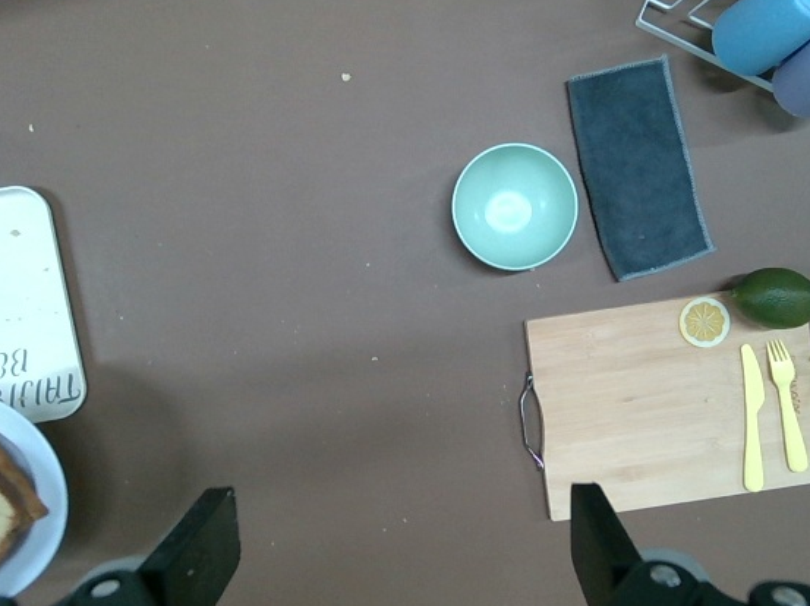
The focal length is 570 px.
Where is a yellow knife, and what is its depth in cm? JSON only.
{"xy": [753, 474], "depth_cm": 65.6}
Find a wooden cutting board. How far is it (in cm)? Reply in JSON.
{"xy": [642, 409], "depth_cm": 65.3}
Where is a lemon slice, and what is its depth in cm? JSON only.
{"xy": [705, 315], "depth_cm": 64.8}
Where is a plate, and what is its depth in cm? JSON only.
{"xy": [24, 442], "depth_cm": 54.0}
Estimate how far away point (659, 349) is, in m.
0.651
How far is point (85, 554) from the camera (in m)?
0.652
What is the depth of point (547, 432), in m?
0.653
